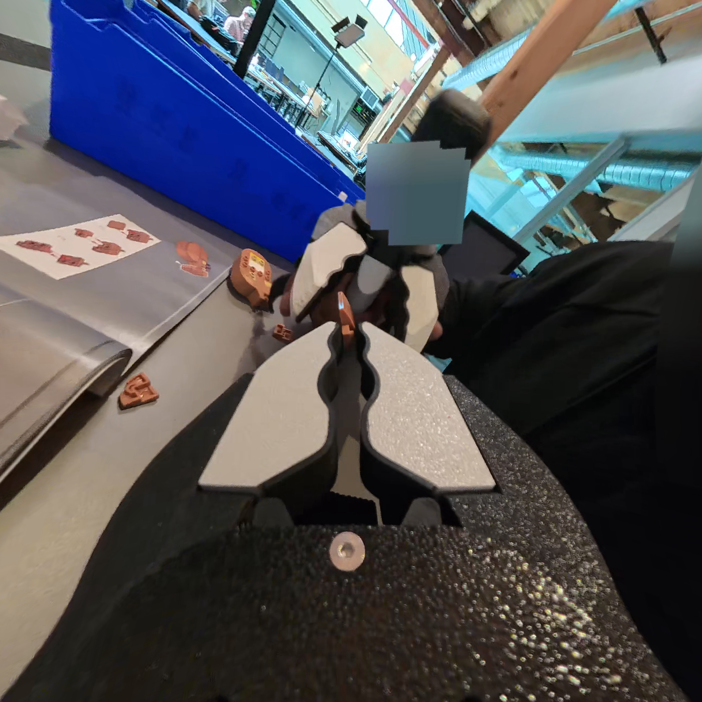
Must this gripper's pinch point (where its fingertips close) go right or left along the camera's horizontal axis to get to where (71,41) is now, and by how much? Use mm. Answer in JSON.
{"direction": "left", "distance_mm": 197}

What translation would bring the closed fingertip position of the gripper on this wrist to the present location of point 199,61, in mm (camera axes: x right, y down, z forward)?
(-191, -354, 229)

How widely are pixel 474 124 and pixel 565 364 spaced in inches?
9.39

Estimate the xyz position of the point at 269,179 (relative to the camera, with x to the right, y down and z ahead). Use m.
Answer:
(-0.085, -0.179, 0.308)

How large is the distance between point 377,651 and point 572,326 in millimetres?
363

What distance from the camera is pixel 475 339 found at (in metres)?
0.40

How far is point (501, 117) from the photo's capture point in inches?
57.42

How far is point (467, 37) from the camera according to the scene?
4.47 metres

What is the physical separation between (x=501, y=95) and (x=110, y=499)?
2.00 meters

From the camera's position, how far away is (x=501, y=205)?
4.45 meters

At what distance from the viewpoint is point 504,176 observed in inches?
180.93

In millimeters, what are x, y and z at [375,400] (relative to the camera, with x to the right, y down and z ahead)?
(7, 14, 84)

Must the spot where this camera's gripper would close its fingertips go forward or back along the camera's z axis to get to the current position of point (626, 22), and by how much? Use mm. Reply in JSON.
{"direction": "forward", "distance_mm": 2766}

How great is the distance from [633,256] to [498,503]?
1.270 feet

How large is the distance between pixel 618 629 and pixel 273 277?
0.34 m

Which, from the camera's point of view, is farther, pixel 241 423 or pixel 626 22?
pixel 626 22

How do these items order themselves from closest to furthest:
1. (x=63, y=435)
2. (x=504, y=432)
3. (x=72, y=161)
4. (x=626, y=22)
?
(x=504, y=432) < (x=63, y=435) < (x=72, y=161) < (x=626, y=22)

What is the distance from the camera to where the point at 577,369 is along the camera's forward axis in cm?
28.5

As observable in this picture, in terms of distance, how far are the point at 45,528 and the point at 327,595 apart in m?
0.12

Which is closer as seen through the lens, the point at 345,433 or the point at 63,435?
the point at 63,435

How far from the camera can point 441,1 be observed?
4269mm

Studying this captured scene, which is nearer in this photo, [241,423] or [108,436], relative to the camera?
[241,423]

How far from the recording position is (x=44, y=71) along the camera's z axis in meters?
0.31

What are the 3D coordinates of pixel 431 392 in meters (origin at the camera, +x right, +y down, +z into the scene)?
(0.024, 0.012, 0.087)

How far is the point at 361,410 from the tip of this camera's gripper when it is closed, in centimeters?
15.2

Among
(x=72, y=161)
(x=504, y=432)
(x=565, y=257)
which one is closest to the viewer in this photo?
(x=504, y=432)

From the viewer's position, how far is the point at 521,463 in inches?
2.67
